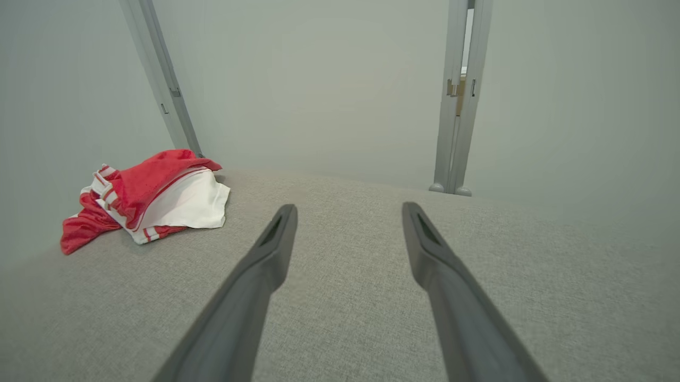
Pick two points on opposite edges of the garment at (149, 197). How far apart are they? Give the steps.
Actual size ~ 22.5 cm
Endpoints: (78, 213), (218, 183)
Apparent size = sqrt((218 - 78)**2 + (213 - 183)**2) = 143 px
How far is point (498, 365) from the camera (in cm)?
5.5
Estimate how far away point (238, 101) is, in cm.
89.5
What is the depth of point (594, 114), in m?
0.49
